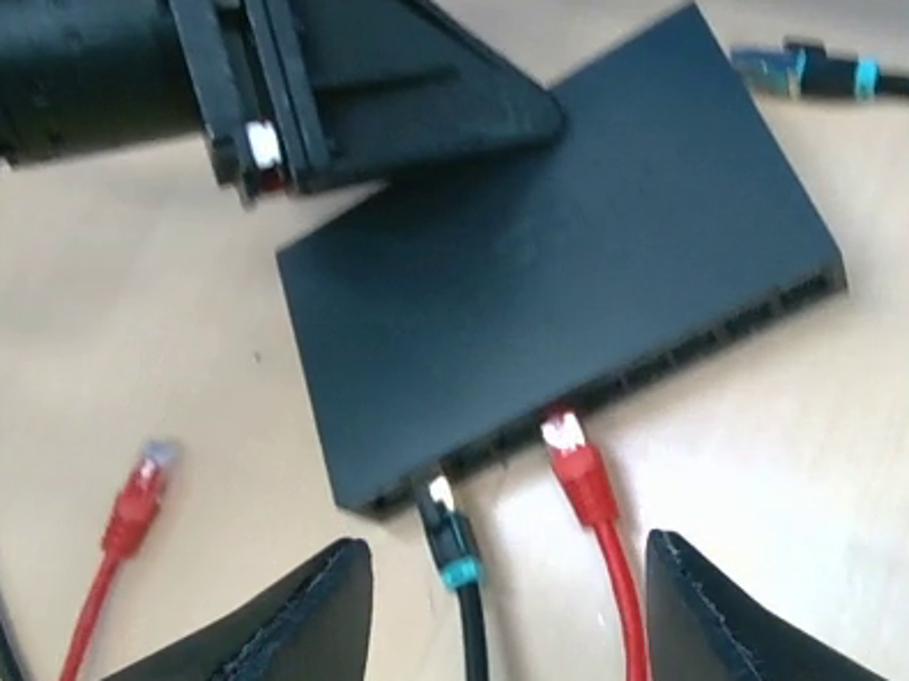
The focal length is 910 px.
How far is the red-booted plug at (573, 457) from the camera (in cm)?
26.1
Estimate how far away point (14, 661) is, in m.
0.334
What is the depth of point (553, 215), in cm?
27.0
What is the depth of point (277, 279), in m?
0.341
